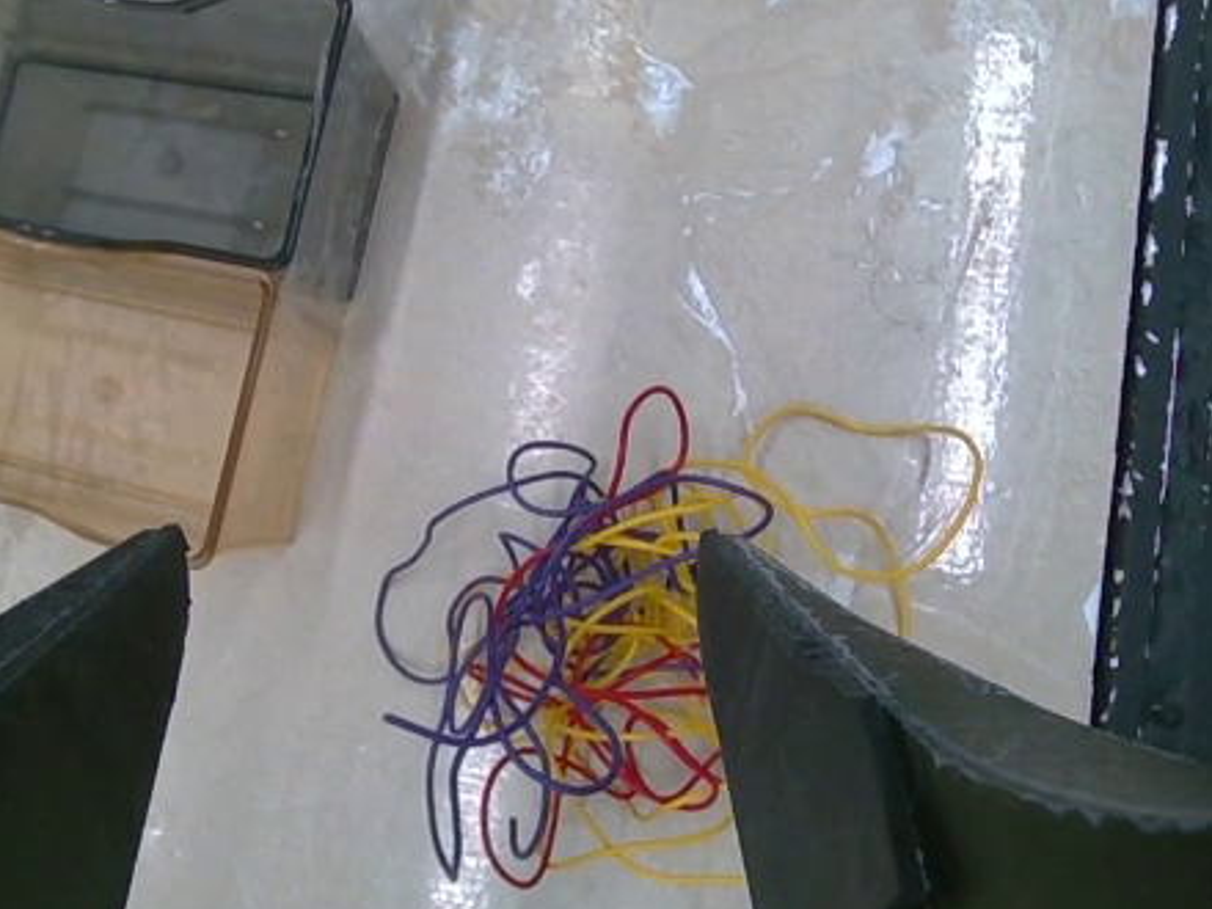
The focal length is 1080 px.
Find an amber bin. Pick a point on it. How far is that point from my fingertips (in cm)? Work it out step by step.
Where the fingertips would meet: at (437, 558), depth ≈ 14.8 cm
Amber bin: at (114, 392), depth ≈ 35.9 cm
Ahead = object depth - fingertip depth = 35.9 - 14.8 = 21.1 cm
Right of the fingertips ≈ -12.0 cm
Down from the fingertips ≈ -2.0 cm
Total distance = √(ahead² + right² + down²) = √(21.1² + (-12.0)² + (-2.0)²) = 24.4 cm
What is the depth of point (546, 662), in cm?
31.8
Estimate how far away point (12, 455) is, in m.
0.362
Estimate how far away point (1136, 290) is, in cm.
30.1
